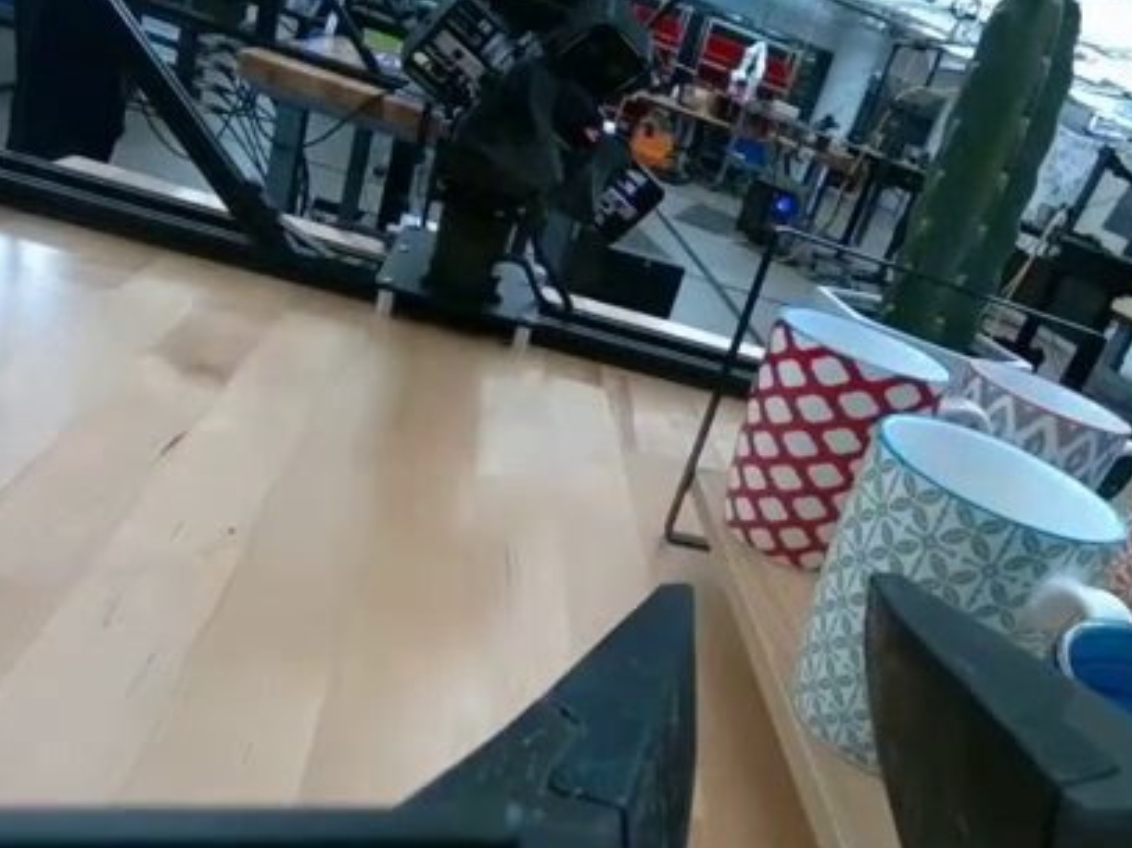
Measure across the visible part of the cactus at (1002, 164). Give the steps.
Actual size ≈ 5.7 cm
Edges: (944, 143), (1035, 177)
Size in the image = sqrt((1035 - 944)^2 + (177 - 143)^2) = 97 px
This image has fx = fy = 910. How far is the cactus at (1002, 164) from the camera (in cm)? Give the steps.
Distance = focal length * actual size / size in the image = 910 * 5.7 / 97 = 53.5 cm
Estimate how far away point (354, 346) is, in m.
0.576
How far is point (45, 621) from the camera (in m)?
0.288
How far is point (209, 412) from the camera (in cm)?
43.7
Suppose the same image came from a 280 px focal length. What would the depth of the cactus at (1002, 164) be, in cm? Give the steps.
Distance = focal length * actual size / size in the image = 280 * 5.7 / 97 = 16.5 cm
